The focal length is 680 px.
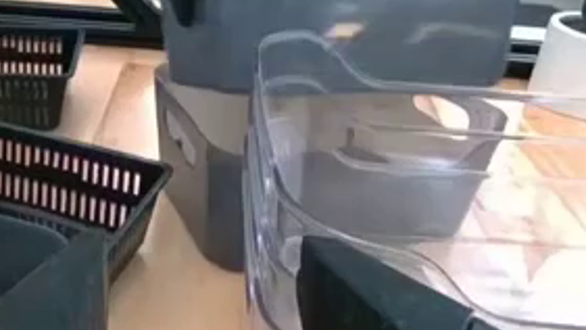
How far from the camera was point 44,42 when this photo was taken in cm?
56.5

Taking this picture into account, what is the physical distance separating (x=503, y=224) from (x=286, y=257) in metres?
0.32

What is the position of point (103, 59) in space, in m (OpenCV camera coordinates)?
(-0.188, -0.105, 0.648)

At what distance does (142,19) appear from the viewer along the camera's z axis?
677 mm

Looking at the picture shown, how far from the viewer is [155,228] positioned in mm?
422

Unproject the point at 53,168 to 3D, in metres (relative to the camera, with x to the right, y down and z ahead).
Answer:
(-0.147, 0.002, 0.398)

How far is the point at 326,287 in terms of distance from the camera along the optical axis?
0.315 feet

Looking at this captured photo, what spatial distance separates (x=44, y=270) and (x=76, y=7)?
68.0 centimetres

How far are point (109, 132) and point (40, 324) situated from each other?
0.47 metres

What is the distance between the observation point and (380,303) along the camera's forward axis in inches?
3.29

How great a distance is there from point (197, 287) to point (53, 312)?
317 mm

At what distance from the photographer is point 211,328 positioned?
1.172 feet

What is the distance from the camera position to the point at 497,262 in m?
0.45

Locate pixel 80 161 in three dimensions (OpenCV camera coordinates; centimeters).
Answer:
(-12.8, -0.2, 39.3)

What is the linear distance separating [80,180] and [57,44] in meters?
0.22

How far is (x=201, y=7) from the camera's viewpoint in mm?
351

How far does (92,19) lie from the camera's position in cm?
70.5

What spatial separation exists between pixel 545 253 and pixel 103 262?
42.5cm
